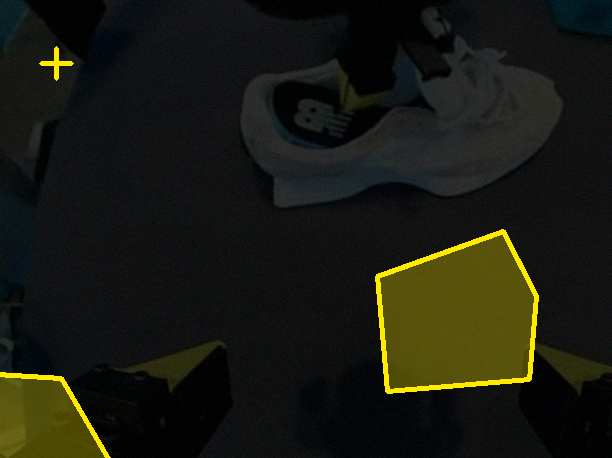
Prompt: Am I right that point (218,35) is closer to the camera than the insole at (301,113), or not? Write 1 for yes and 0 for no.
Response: 0

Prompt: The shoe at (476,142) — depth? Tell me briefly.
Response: It's roughly 30.6 centimetres from the lens.

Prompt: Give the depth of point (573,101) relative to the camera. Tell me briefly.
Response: Looks like 35.7 centimetres.

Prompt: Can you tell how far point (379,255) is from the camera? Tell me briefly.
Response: Approximately 35.3 centimetres.

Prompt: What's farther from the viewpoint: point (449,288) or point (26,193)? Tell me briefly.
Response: Point (26,193), I'd say.

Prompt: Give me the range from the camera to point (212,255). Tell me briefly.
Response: Point (212,255) sits about 38.1 centimetres away.

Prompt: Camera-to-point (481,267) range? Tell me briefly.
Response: Close to 33.4 centimetres.

